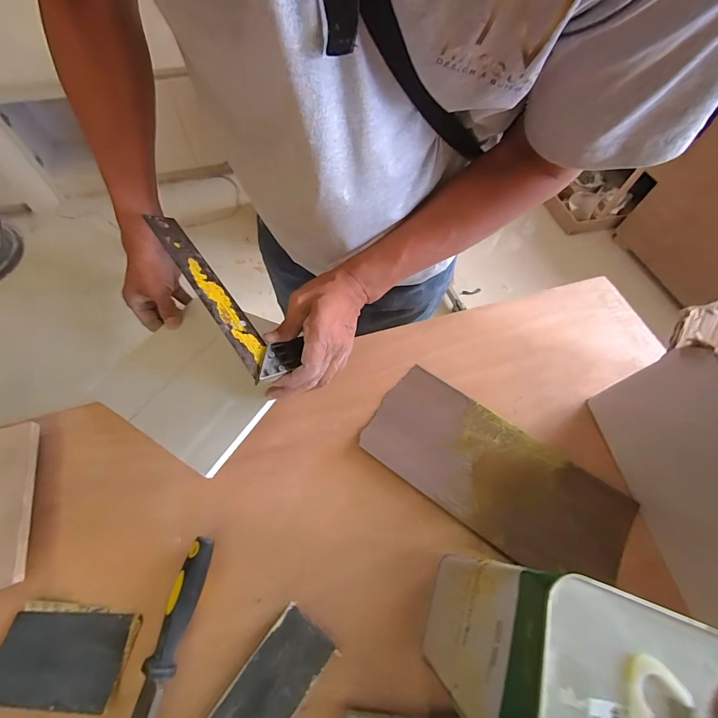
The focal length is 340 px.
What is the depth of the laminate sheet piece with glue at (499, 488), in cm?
42.6
